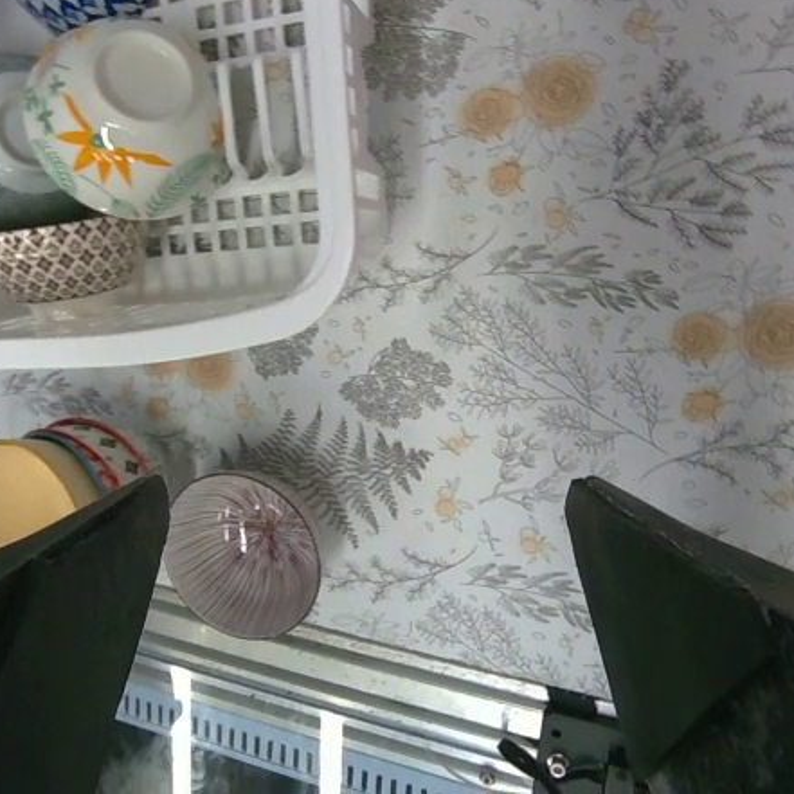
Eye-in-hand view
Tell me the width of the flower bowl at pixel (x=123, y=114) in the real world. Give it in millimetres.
The flower bowl at pixel (x=123, y=114): about 107 millimetres.

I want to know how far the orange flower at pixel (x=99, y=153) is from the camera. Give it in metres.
0.378 metres, roughly.

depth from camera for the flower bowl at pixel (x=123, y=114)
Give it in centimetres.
Close to 36.8 centimetres.

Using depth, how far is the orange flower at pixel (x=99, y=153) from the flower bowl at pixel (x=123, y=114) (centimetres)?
Close to 2.6 centimetres.

